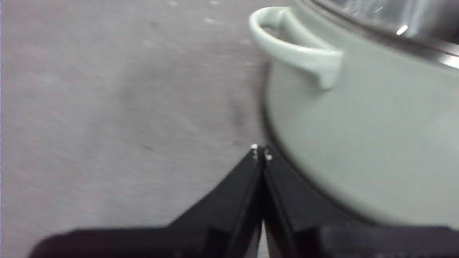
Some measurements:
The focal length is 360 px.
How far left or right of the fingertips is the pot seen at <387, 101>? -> 68 millimetres right
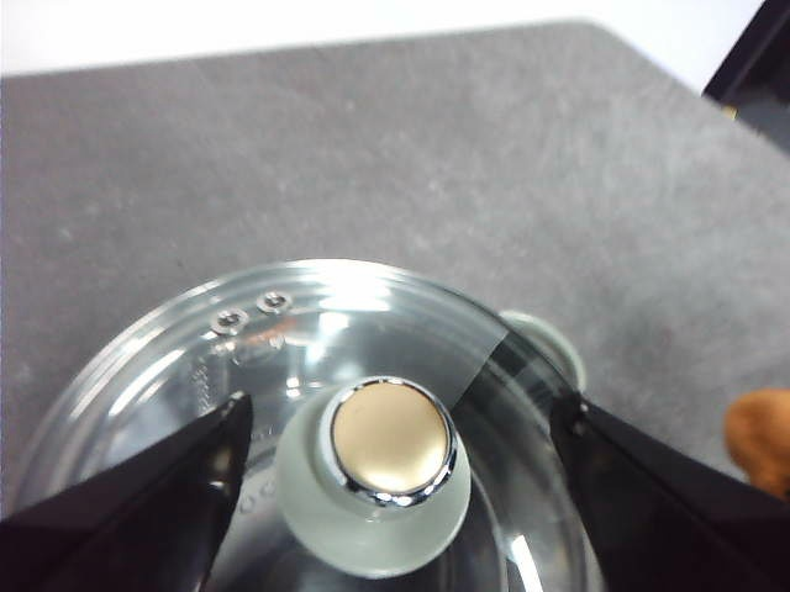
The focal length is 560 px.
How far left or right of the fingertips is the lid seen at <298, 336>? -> 53 millimetres left
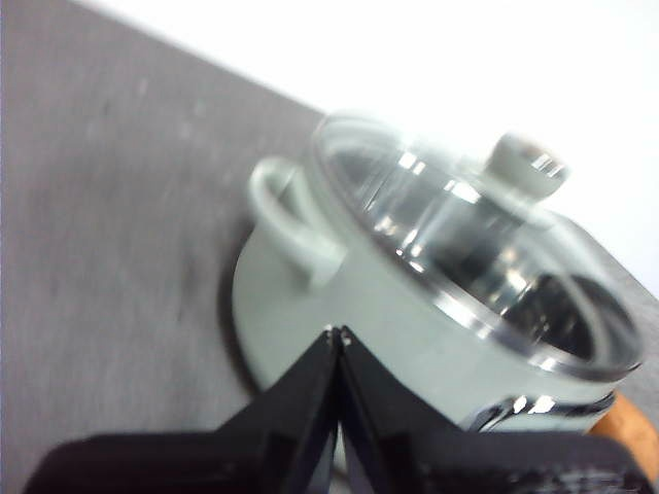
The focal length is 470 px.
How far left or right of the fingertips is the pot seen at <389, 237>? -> 25 millimetres right
